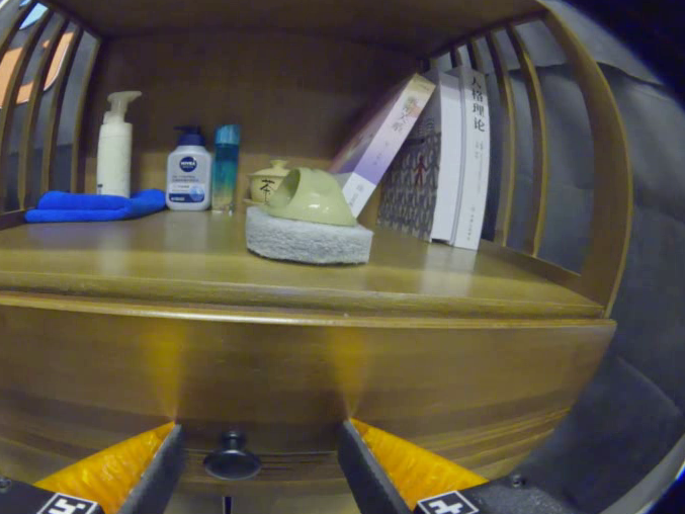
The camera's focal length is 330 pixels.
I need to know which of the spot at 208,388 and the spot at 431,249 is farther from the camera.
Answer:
The spot at 431,249
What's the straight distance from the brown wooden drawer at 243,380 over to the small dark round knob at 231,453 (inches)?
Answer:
1.5in
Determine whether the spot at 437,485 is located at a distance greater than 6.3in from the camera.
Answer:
No
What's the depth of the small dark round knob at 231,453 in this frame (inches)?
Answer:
4.1in
